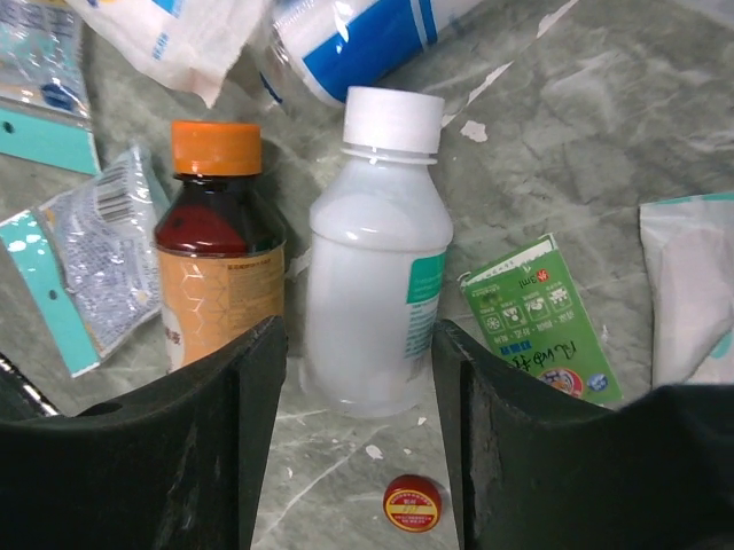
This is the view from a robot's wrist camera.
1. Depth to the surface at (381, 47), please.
Close to 127 millimeters.
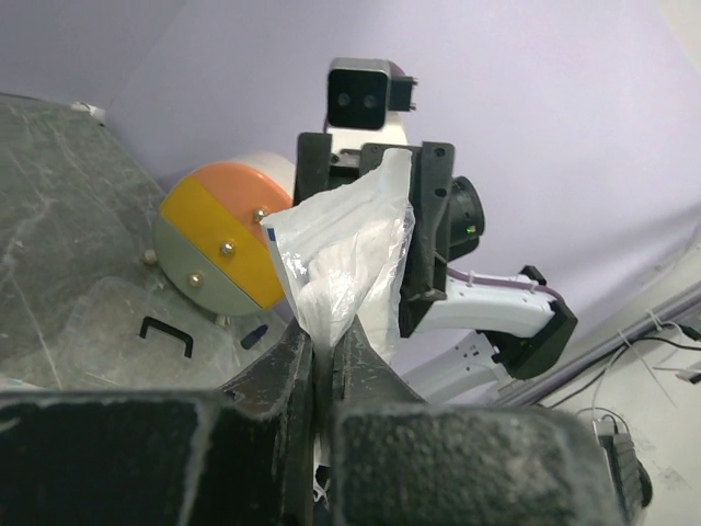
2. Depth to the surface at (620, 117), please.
Close to 718 millimeters.
